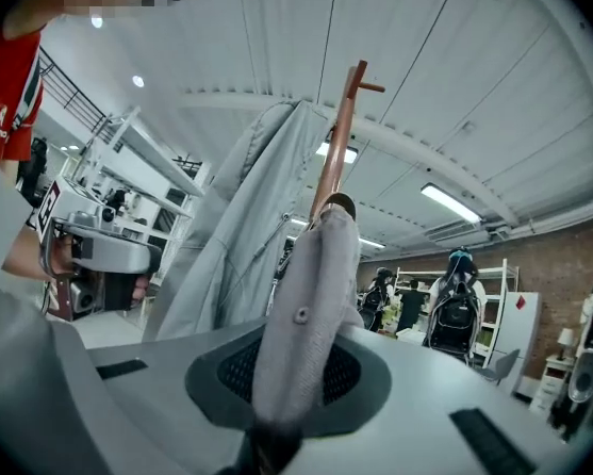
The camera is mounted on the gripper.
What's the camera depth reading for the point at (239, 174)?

189 millimeters

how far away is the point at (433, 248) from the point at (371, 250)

1830 millimeters

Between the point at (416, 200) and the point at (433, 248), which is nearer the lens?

the point at (416, 200)

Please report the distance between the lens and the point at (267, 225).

189 millimeters

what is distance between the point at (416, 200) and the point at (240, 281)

3187 millimeters

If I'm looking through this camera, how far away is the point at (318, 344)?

73 millimeters

